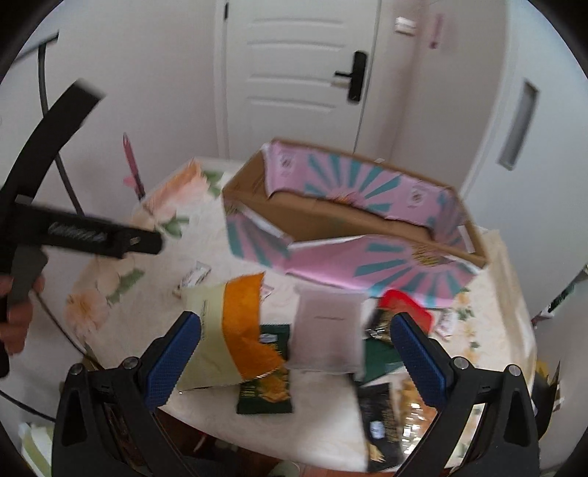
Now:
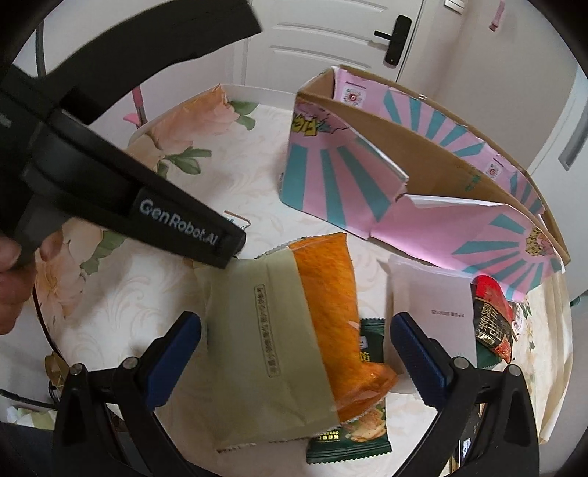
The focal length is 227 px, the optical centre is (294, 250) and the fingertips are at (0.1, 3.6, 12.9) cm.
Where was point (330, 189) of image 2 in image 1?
[253, 245]
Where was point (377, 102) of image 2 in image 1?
[304, 164]
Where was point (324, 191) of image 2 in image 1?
[251, 246]
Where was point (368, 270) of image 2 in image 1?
[285, 294]
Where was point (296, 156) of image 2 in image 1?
[230, 226]
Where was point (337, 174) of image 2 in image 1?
[253, 236]
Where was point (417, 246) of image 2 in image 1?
[324, 275]
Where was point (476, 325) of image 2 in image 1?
[377, 328]
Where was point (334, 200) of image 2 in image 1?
[258, 251]
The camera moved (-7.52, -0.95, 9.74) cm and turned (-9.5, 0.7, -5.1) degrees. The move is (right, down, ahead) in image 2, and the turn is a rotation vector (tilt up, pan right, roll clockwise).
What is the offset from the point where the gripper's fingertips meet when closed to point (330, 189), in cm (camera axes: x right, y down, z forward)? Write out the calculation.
Same point in image 1: (253, 245)
Lens distortion: small
Without the rotation = (253, 245) rotated by (9.5, -0.7, 5.1) degrees = (252, 203)
Shift in x = 252 - 330 = -78 px
Pixels from centre = 252 - 294 = -42 px
Depth = (focal length × move right - pixels from centre × move ahead) / shift = (227 × (-7.52) - (-42) × 9.74) / (-78) = (-1707.04 - (-409.08)) / (-78) = -1297.96 / (-78) = 16.6 cm
Right of the camera = (x - centre x) × depth / focal length = (330 - 294) × 16.6 / 227 = 2.6 cm
Down from the camera = (y - centre y) × depth / focal length = (189 - 250) × 16.6 / 227 = -4.5 cm
Offset = (right, down, depth) - fingertips = (2.6, -4.5, 16.6) - (0.1, 3.6, 12.9) = (2.5, -8.1, 3.7) cm
Between the fingers? no
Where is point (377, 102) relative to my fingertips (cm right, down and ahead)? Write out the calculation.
Same point in image 1: (304, 164)
Lens distortion: too large to triangulate
Depth by eye ≈ 22.3 cm
Right of the camera ≈ 10.3 cm
Down from the camera ≈ -18.4 cm
Offset = (right, down, depth) - fingertips = (10.3, -18.4, 22.3) - (0.1, 3.6, 12.9) = (10.2, -22.0, 9.4) cm
Between the fingers? no
